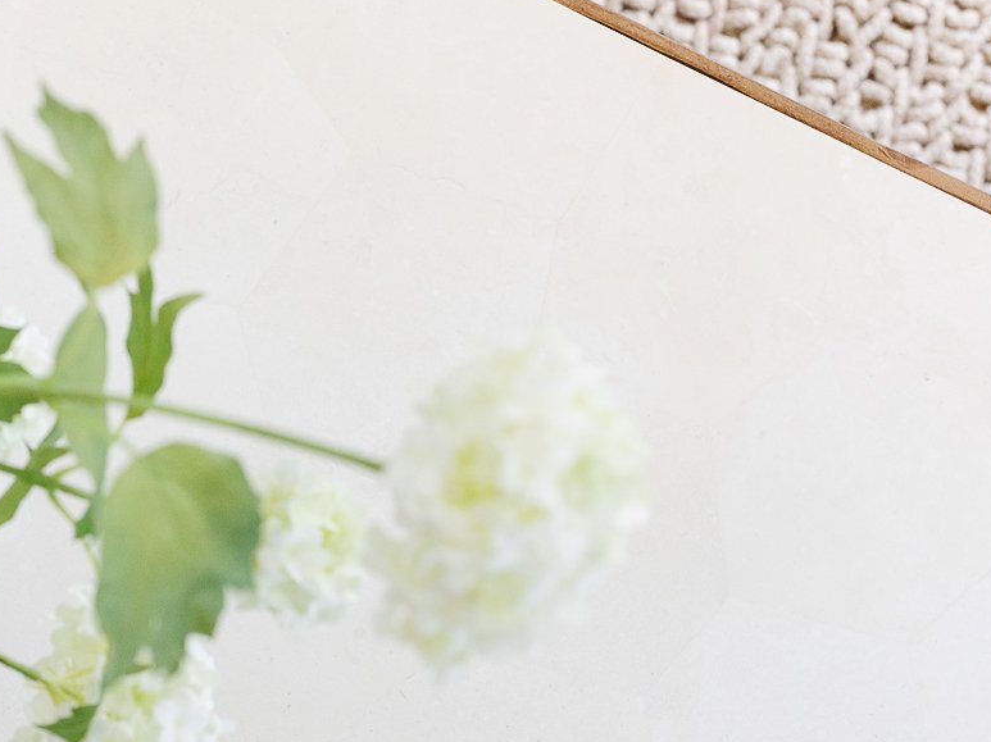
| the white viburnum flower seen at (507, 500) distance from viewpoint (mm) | 645 |
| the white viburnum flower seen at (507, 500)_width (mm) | 79 |
